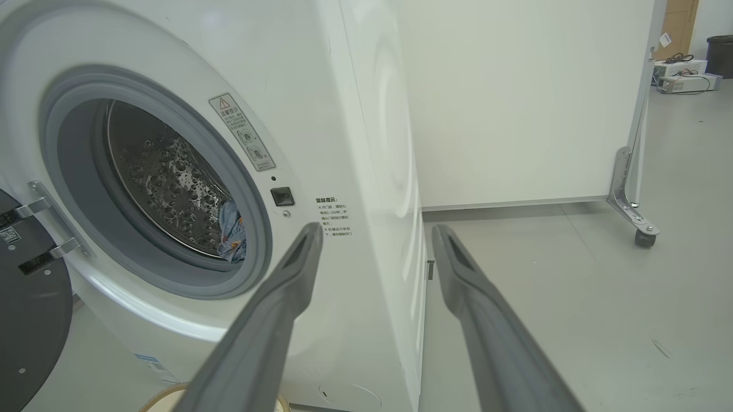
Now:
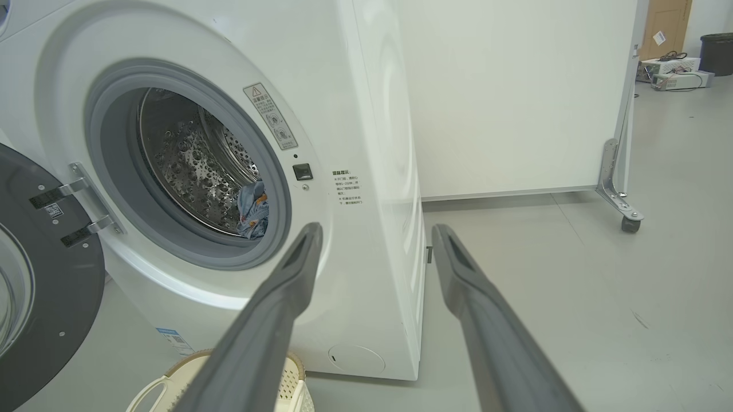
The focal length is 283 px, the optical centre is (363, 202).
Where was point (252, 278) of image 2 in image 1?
[233, 307]
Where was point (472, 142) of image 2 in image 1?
[476, 150]
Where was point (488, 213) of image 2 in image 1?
[493, 224]
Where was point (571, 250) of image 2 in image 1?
[583, 267]
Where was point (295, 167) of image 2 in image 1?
[274, 191]
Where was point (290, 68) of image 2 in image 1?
[261, 76]
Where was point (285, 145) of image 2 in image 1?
[261, 165]
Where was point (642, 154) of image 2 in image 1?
[653, 161]
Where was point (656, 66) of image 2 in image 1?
[662, 69]
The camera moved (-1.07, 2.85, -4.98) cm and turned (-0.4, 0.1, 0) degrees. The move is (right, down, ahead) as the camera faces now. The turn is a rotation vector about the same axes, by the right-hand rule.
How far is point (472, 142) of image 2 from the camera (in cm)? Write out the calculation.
Same point in image 1: (476, 150)
Lens distortion: small
Corrected for the turn = (476, 150) rotated by (0.4, -0.1, 0) degrees = (476, 148)
Shift in y = 148 - 142 = 6 px, too small to triangulate
Depth ≈ 84.4 cm
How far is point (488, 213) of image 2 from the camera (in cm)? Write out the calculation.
Same point in image 1: (493, 224)
Lens distortion: small
Corrected for the turn = (493, 224) rotated by (0.4, -0.1, 0) degrees = (492, 222)
Shift in y = 222 - 213 = 9 px, too small to triangulate
Depth ≈ 96.2 cm
